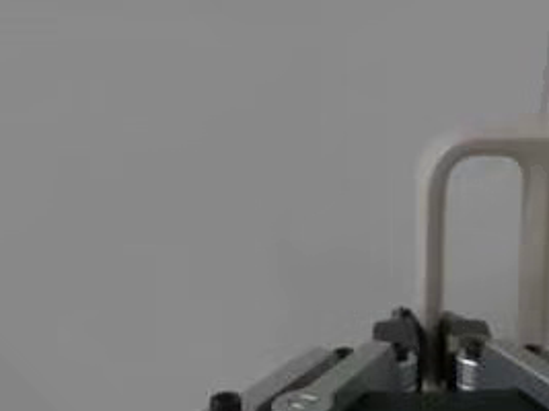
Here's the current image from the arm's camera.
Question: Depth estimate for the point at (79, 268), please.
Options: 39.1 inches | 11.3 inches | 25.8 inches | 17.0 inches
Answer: 25.8 inches

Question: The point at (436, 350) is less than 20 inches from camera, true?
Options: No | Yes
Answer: Yes

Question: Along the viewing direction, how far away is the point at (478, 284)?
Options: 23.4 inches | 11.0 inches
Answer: 23.4 inches

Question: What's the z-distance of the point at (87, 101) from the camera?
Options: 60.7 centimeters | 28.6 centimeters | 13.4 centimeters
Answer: 60.7 centimeters

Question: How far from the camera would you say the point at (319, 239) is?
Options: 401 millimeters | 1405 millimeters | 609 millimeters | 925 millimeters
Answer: 609 millimeters

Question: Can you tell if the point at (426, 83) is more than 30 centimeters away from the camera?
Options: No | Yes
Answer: Yes

